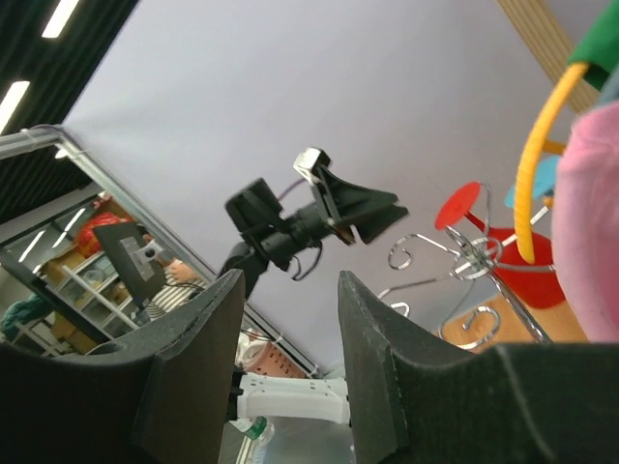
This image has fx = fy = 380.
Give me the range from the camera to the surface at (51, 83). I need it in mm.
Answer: Roughly 2950 millimetres.
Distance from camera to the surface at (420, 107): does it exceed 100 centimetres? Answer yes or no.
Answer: No.
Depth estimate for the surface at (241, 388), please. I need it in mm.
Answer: Roughly 647 millimetres.
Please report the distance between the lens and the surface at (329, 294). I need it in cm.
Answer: Roughly 95 centimetres.
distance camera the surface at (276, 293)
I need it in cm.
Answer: Roughly 98 centimetres.
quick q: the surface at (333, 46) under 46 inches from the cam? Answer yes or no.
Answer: Yes.
